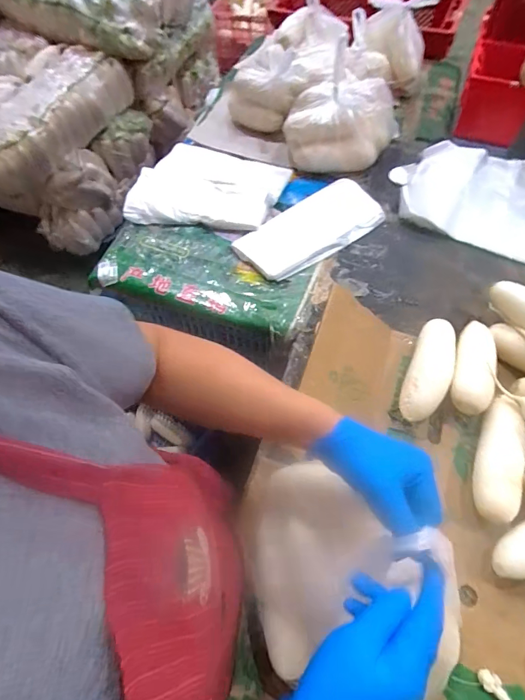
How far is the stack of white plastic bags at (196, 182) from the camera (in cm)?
86.3
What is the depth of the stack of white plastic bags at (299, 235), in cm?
80.3
